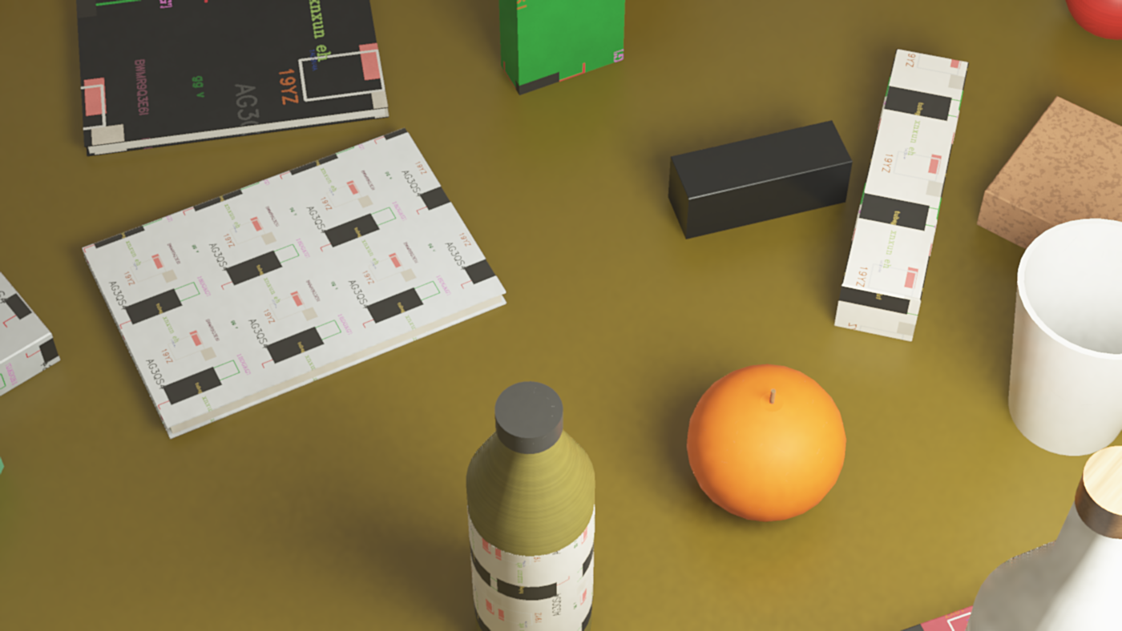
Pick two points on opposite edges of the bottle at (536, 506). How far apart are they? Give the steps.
Physical size ≈ 5.8 cm
Edges: (467, 506), (594, 506)
Size in the image = 594 - 467 = 127 px
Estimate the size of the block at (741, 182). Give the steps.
Physical size ≈ 10.7 cm
Edges: (669, 200), (850, 157)
Size in the image = sqrt((850 - 669)^2 + (200 - 157)^2) = 186 px
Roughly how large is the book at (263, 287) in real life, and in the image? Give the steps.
Physical size ≈ 20.2 cm
Edges: (126, 343), (455, 210)
Size in the image = sqrt((455 - 126)^2 + (343 - 210)^2) = 355 px
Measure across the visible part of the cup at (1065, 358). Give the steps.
Physical size ≈ 12.8 cm
Edges: (1065, 223), (1065, 454)
Size in the image = 454 - 223 = 231 px
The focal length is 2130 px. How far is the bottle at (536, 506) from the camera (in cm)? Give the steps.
Distance = focal length * physical size / size in the image = 2130 * 5.8 / 127 = 97.3 cm
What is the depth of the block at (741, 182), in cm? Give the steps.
Distance = focal length * physical size / size in the image = 2130 * 10.7 / 186 = 122.5 cm
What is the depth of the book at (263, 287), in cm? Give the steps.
Distance = focal length * physical size / size in the image = 2130 * 20.2 / 355 = 121.2 cm
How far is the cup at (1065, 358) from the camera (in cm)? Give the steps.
Distance = focal length * physical size / size in the image = 2130 * 12.8 / 231 = 118.0 cm
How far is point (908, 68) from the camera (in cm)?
125.9
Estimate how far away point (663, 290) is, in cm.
121.0
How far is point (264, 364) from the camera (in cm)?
116.6
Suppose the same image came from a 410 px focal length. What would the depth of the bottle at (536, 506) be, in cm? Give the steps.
Distance = focal length * physical size / size in the image = 410 * 5.8 / 127 = 18.7 cm
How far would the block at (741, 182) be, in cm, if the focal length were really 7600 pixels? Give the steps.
Distance = focal length * physical size / size in the image = 7600 * 10.7 / 186 = 437.2 cm
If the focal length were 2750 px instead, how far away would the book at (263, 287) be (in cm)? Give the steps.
Distance = focal length * physical size / size in the image = 2750 * 20.2 / 355 = 156.5 cm
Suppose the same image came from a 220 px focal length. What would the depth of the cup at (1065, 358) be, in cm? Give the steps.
Distance = focal length * physical size / size in the image = 220 * 12.8 / 231 = 12.2 cm
